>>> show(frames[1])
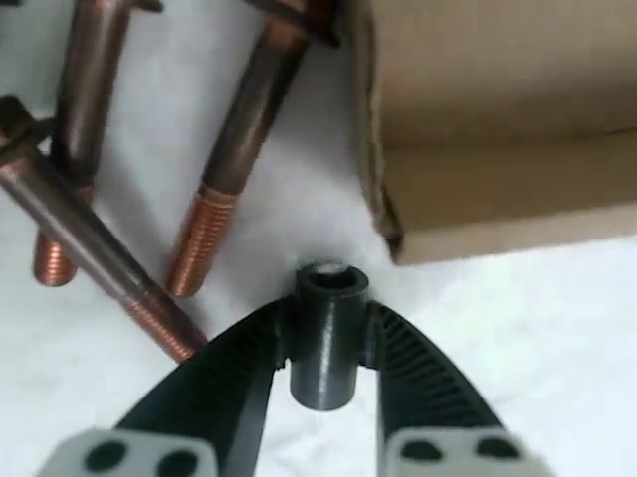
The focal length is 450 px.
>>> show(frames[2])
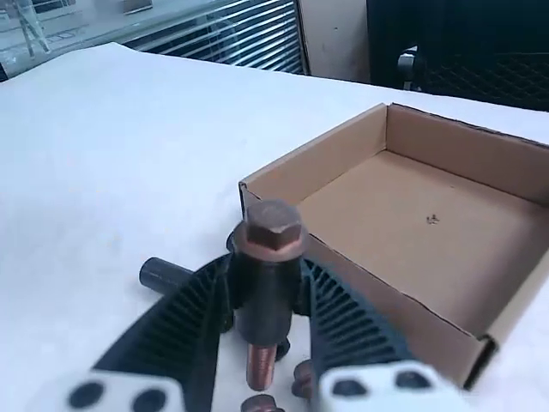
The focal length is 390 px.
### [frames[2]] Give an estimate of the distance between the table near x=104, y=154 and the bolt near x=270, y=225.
approximately 31 cm

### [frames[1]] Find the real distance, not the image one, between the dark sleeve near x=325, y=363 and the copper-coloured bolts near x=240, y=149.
approximately 6 cm

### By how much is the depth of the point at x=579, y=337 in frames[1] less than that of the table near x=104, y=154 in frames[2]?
23 cm

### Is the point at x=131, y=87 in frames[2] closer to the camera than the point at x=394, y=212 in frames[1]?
no

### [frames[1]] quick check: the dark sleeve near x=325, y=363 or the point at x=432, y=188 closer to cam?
the point at x=432, y=188

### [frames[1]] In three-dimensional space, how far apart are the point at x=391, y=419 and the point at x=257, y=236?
approximately 6 cm

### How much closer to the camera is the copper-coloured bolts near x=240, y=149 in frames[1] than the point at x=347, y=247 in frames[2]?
15 cm

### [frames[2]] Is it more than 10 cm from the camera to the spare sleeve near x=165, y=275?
yes

